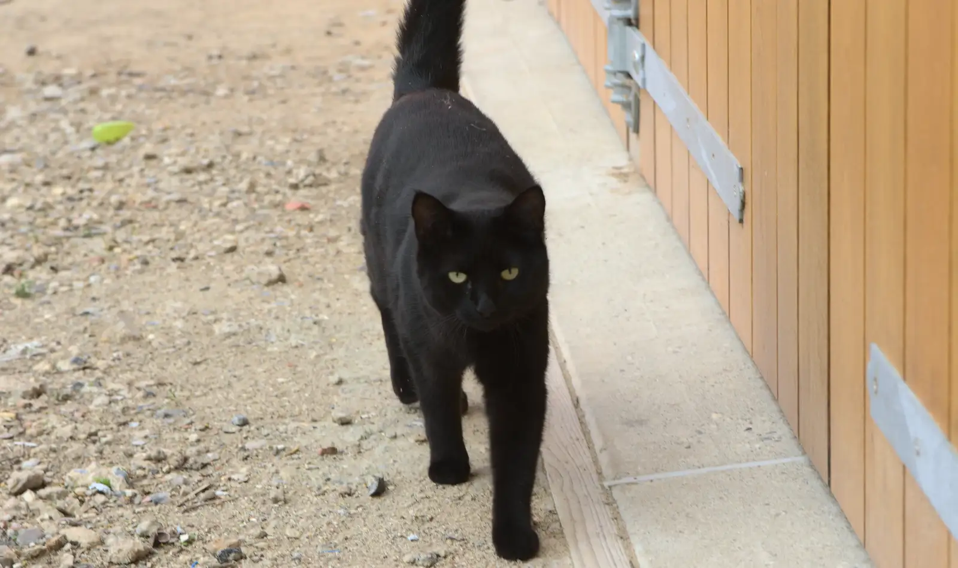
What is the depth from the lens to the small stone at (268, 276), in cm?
450.8
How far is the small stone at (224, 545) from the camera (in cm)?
285.9
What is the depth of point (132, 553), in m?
2.809
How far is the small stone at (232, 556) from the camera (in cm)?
281.2
